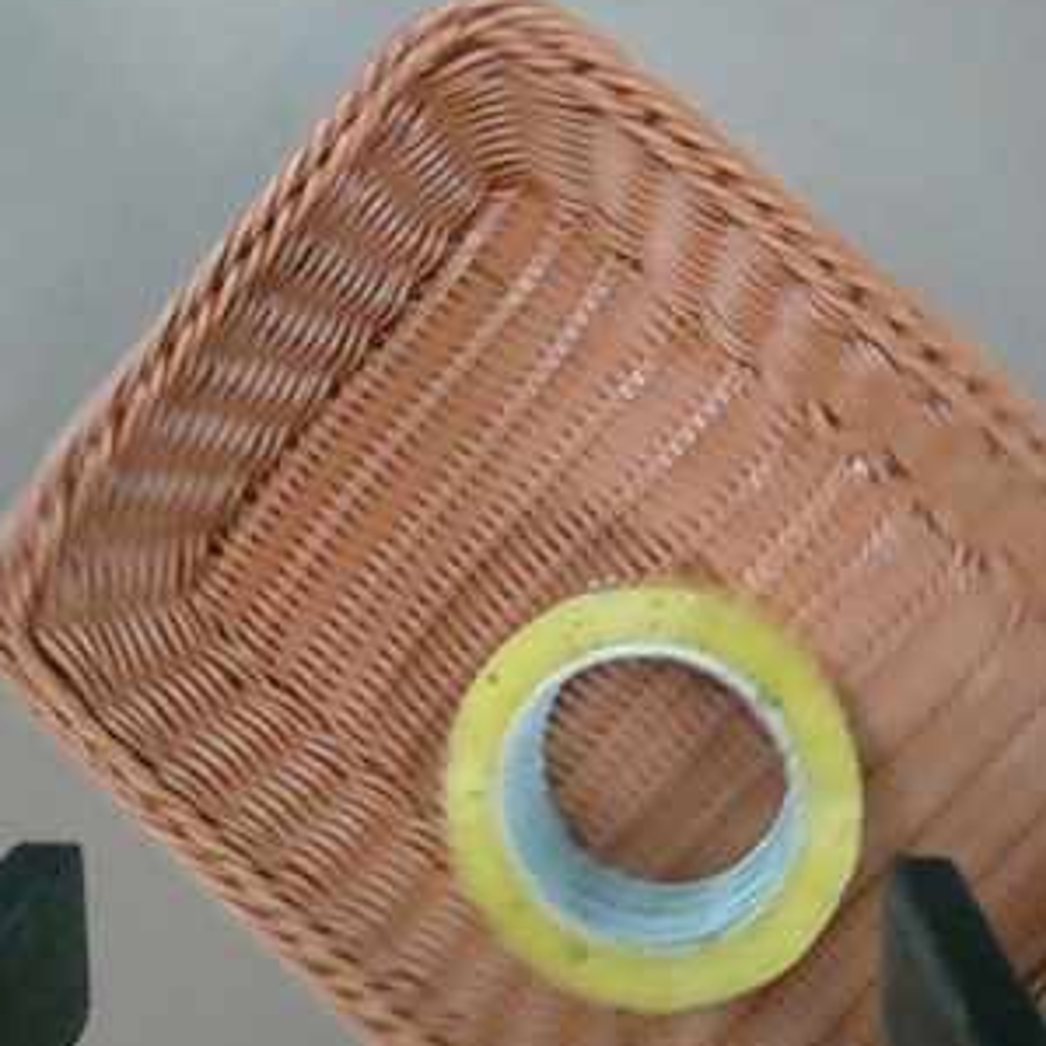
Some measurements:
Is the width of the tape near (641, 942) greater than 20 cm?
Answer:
no
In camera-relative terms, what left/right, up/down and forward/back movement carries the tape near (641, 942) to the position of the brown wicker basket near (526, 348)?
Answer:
left by 3.3 cm / up by 16.3 cm / forward by 5.2 cm
